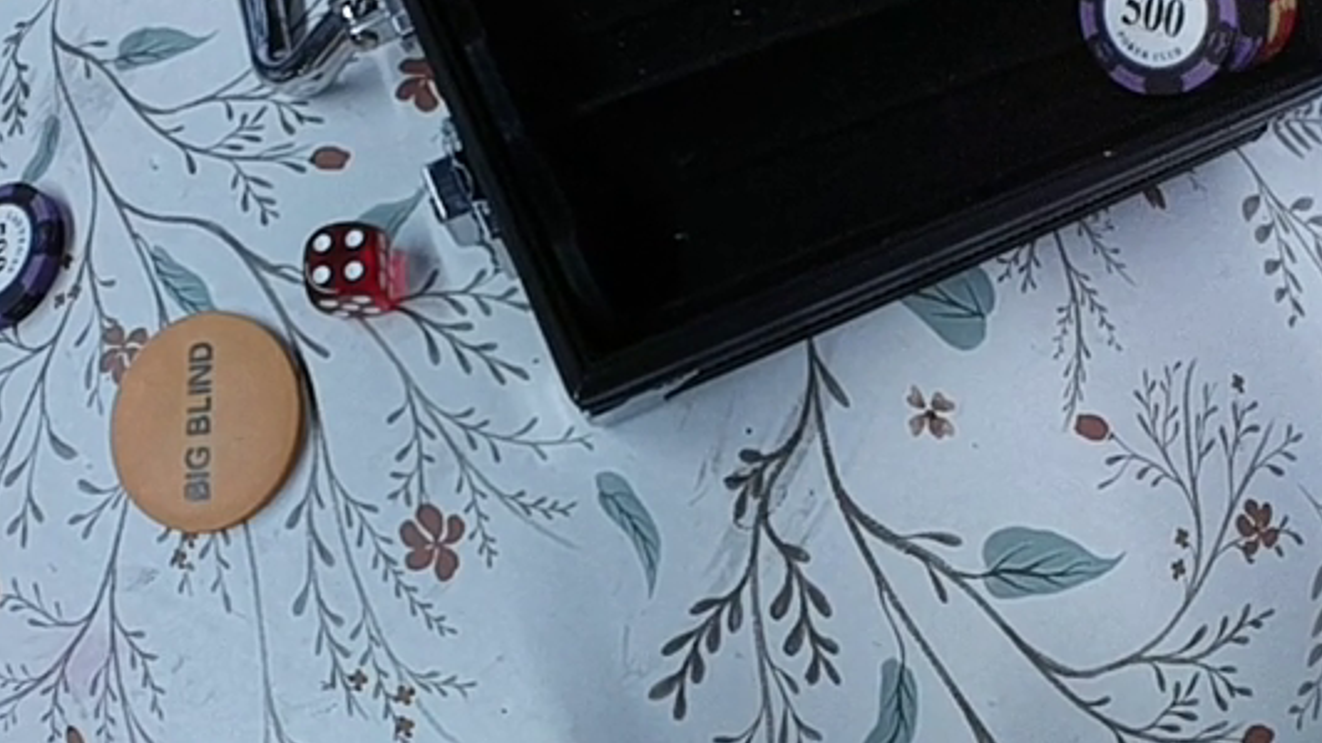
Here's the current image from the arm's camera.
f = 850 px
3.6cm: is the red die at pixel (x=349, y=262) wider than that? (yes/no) No
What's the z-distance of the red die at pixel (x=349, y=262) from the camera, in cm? Maybe 16.4cm.
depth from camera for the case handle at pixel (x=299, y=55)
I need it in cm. Close to 17.4cm.
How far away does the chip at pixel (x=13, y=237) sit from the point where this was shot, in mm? Around 188mm.
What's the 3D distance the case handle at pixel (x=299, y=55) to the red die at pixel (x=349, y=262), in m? About 0.054m.
